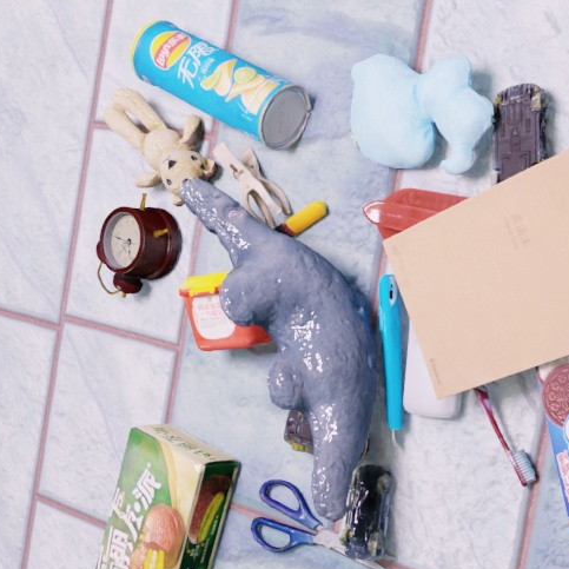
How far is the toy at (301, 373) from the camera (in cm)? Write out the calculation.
Edge pixels: (191, 179), (343, 514)
Physical size across the line of sight ≈ 34.5 cm
Apparent size = sqrt((343 - 191)^2 + (514 - 179)^2) = 368 px
Focal length ≈ 1080 px
Depth = focal length * physical size / apparent size = 1080 * 34.5 / 368 = 101.2 cm
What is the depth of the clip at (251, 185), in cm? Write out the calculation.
Edge pixels: (221, 142), (281, 222)
Physical size across the line of sight ≈ 10.4 cm
Apparent size = sqrt((281 - 221)^2 + (222 - 142)^2) = 100 px
Depth = focal length * physical size / apparent size = 1080 * 10.4 / 100 = 112.3 cm
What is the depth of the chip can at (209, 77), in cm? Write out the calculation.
Edge pixels: (133, 40), (306, 126)
Physical size across the line of sight ≈ 20.2 cm
Apparent size = sqrt((306 - 133)^2 + (126 - 40)^2) = 193 px
Depth = focal length * physical size / apparent size = 1080 * 20.2 / 193 = 113.0 cm
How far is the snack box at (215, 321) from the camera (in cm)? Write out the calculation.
Edge pixels: (211, 273), (236, 349)
Physical size across the line of sight ≈ 8.2 cm
Apparent size = sqrt((236 - 211)^2 + (349 - 273)^2) = 80 px
Depth = focal length * physical size / apparent size = 1080 * 8.2 / 80 = 110.7 cm
